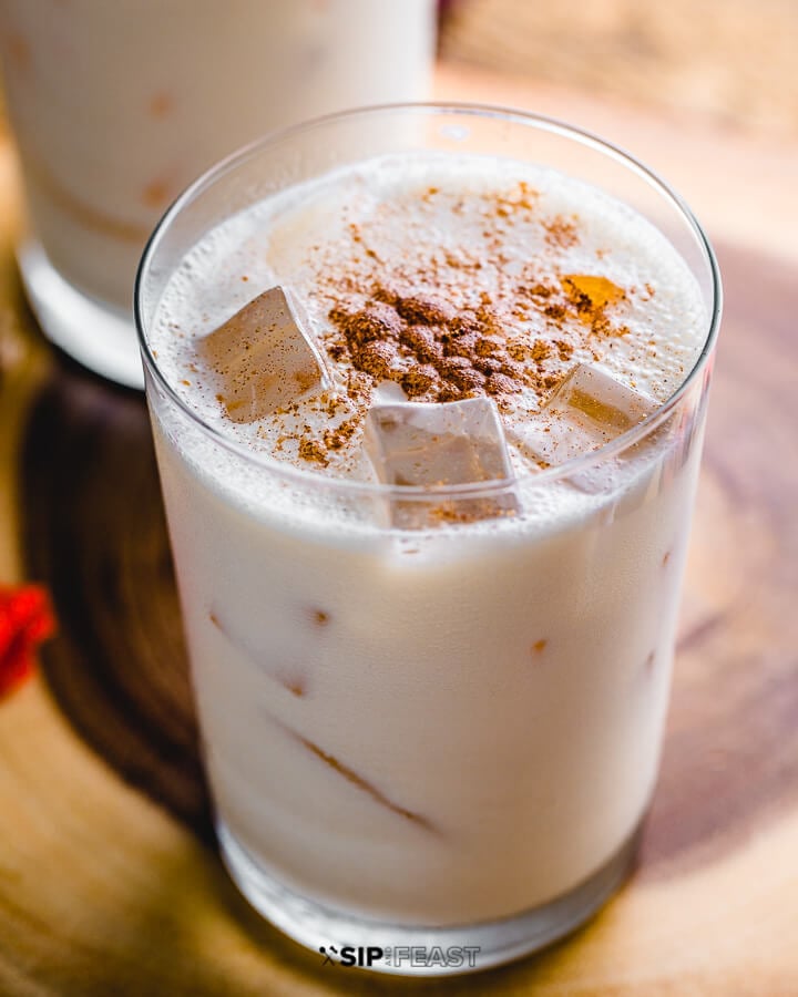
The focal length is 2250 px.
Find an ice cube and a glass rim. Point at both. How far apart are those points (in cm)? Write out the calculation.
Ice cube: at (439, 458), depth ≈ 32.4 cm
Glass rim: at (470, 486), depth ≈ 31.3 cm
Difference across the image ≈ 0.6 cm
Depth difference = 32.4 - 31.3 = 1.1 cm
Total distance = √(difference across the image² + depth difference²) = √(0.6² + 1.1²) = 1.3 cm
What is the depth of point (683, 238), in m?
0.359
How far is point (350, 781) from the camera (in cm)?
36.4
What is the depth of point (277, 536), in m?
0.329
